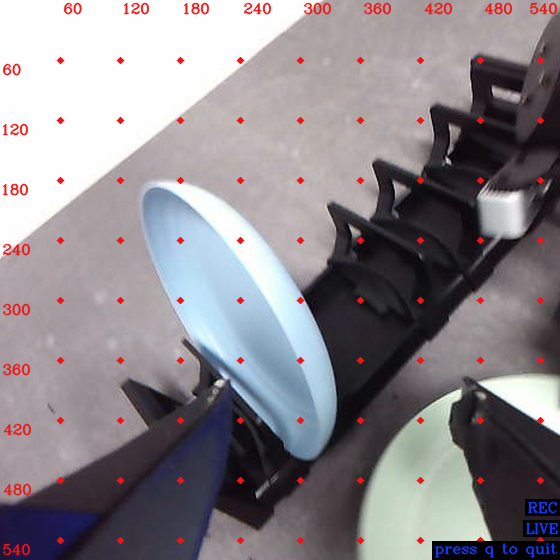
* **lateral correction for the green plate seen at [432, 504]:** 2 inches to the right.
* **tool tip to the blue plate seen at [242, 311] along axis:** 10 inches.
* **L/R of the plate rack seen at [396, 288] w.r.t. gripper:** Right.
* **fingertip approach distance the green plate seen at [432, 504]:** 6 inches.
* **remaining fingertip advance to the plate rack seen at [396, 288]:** 11 inches.
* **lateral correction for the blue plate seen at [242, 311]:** 3 inches to the left.
